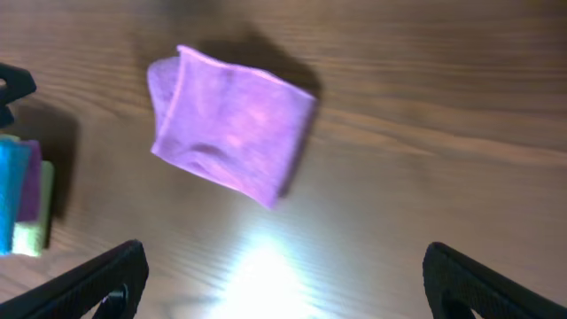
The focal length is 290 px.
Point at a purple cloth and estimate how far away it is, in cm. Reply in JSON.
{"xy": [233, 113], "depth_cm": 28.7}
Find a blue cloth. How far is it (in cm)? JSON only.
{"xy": [14, 151], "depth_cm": 32.8}
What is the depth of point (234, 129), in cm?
29.3
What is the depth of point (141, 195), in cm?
35.5
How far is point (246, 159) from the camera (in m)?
0.288
